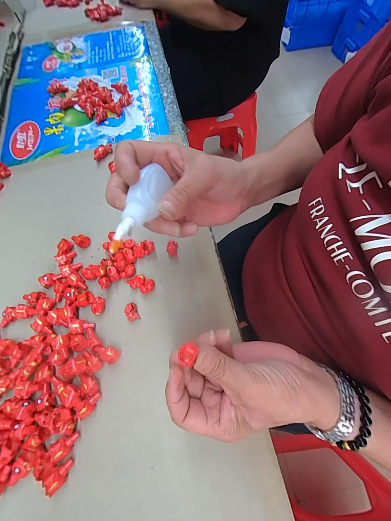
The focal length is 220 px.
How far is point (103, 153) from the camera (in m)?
0.35
